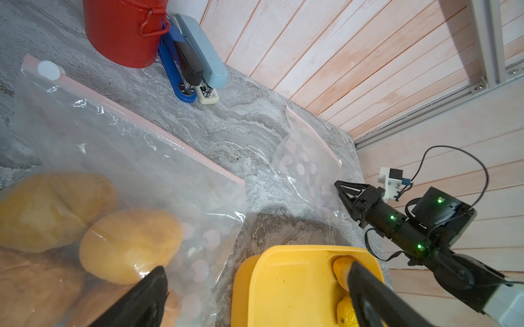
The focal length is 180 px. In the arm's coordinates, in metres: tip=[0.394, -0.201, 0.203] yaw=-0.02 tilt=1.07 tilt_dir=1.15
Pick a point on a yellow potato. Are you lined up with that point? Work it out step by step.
Yellow potato: pixel (131, 242)
Going straight down, the gripper lands at: (170, 269)
Error right in the picture ≈ -0.052 m
Error up in the picture ≈ 0.019 m
Picture right, in the arm's axes = (cos(yaw), sin(yaw)) = (cos(-0.02), sin(-0.02)) = (1.000, -0.020)
Picture up, in the arm's axes = (-sin(yaw), cos(yaw)) = (0.020, 1.000)
Move = error right × picture right + error up × picture up = -0.052 × (1.000, -0.020) + 0.019 × (0.020, 1.000) = (-0.052, 0.020) m
New position = tip + move = (0.394, -0.201) + (-0.052, 0.020) = (0.342, -0.181) m
Length of the move = √((-0.052)² + 0.020²) = 0.056 m
Lined up (within 0.02 m)? 0.056 ≥ 0.02, so no
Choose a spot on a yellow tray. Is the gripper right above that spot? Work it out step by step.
Yellow tray: pixel (288, 291)
Going straight down, the gripper lands at: (170, 269)
Error right in the picture ≈ 0.199 m
Error up in the picture ≈ -0.032 m
Picture right, in the arm's axes = (cos(yaw), sin(yaw)) = (cos(-0.02), sin(-0.02)) = (1.000, -0.020)
Picture up, in the arm's axes = (-sin(yaw), cos(yaw)) = (0.020, 1.000)
Move = error right × picture right + error up × picture up = 0.199 × (1.000, -0.020) + (-0.032) × (0.020, 1.000) = (0.198, -0.036) m
New position = tip + move = (0.394, -0.201) + (0.198, -0.036) = (0.592, -0.237) m
Length of the move = √(0.198² + (-0.036)²) = 0.201 m
Lined up (within 0.02 m)? 0.201 ≥ 0.02, so no
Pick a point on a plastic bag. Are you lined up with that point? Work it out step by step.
Plastic bag: pixel (306, 164)
Going straight down, the gripper lands at: (170, 269)
Error right in the picture ≈ 0.285 m
Error up in the picture ≈ 0.224 m
Picture right, in the arm's axes = (cos(yaw), sin(yaw)) = (cos(-0.02), sin(-0.02)) = (1.000, -0.020)
Picture up, in the arm's axes = (-sin(yaw), cos(yaw)) = (0.020, 1.000)
Move = error right × picture right + error up × picture up = 0.285 × (1.000, -0.020) + 0.224 × (0.020, 1.000) = (0.289, 0.218) m
New position = tip + move = (0.394, -0.201) + (0.289, 0.218) = (0.683, 0.017) m
Length of the move = √(0.289² + 0.218²) = 0.362 m
Lined up (within 0.02 m)? 0.362 ≥ 0.02, so no
